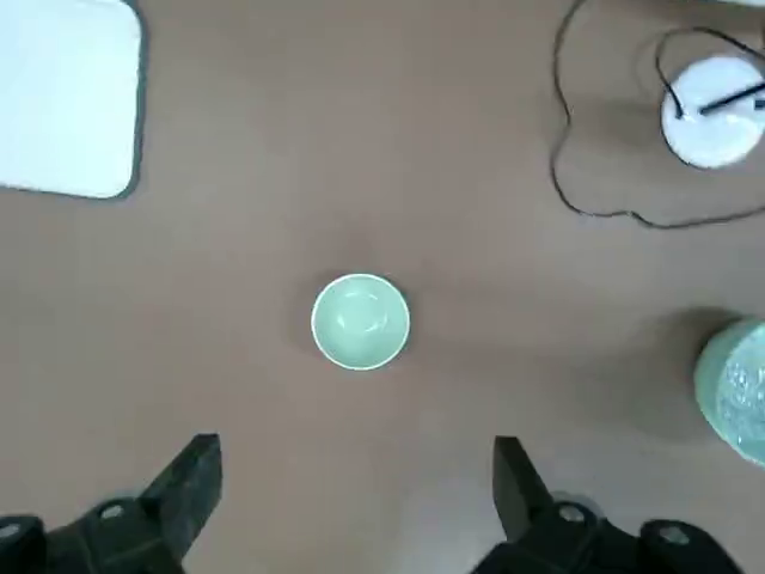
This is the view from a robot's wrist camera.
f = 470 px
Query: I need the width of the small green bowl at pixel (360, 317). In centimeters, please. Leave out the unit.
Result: 12.4
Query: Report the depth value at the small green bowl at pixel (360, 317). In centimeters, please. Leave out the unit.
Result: 60.9
